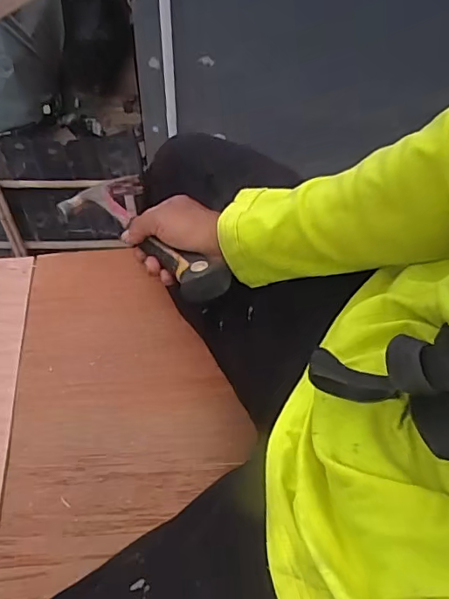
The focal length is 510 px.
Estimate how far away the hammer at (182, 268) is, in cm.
54.9
